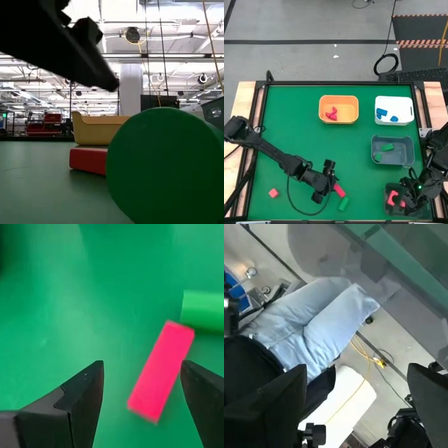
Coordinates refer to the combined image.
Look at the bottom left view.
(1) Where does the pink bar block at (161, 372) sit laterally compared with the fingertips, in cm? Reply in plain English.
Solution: Measured sideways from the fingers, the position of the pink bar block at (161, 372) is 1.6 centimetres right.
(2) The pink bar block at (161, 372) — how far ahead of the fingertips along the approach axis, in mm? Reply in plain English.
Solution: Along where the gripper points, the separation between its tips and the pink bar block at (161, 372) is 34 millimetres.
